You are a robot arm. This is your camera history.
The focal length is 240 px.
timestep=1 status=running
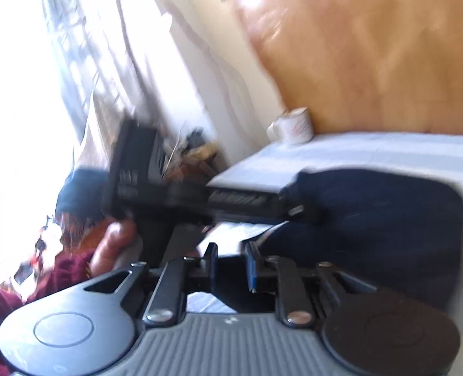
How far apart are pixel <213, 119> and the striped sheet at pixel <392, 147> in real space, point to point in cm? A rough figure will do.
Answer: ~60 centimeters
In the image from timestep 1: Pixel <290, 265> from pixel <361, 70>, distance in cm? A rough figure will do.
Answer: ~54 centimeters
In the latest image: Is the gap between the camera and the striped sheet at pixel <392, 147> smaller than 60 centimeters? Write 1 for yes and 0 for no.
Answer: 1
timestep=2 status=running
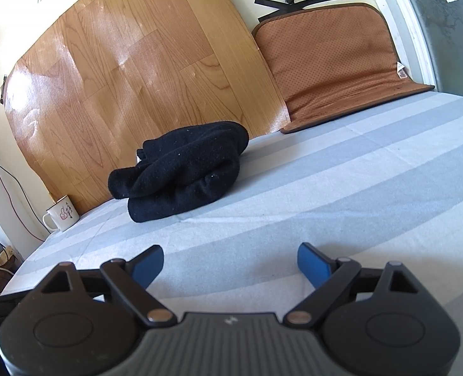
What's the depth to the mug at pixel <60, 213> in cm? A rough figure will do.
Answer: ~55 centimeters
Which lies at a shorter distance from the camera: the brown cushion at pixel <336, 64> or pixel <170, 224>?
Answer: pixel <170, 224>
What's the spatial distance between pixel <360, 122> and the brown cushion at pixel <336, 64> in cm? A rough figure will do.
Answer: ~22 centimeters
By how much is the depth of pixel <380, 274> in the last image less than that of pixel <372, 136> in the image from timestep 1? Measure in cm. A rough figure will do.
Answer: 30 centimeters
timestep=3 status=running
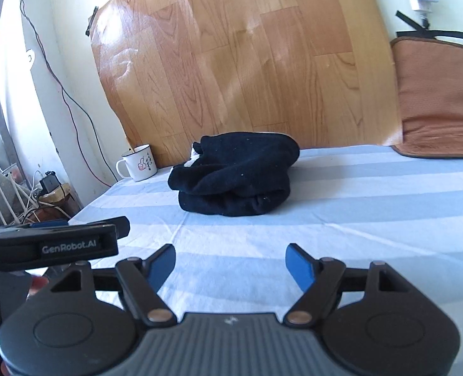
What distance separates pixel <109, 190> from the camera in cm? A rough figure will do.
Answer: ~61 centimeters
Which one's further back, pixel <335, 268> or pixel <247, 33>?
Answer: pixel <247, 33>
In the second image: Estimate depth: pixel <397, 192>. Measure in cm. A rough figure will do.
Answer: ~15 centimeters
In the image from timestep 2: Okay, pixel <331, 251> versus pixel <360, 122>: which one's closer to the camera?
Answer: pixel <331, 251>
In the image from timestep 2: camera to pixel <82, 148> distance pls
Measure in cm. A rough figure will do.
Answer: ~53 centimeters
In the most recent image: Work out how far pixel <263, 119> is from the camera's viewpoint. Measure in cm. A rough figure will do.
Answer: ~52 centimeters
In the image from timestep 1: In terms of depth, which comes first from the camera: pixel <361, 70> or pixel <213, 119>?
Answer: pixel <361, 70>
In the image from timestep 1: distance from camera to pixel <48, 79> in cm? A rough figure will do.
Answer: ~141 centimeters
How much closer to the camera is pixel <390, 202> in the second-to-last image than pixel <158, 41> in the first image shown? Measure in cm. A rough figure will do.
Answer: 58 centimeters
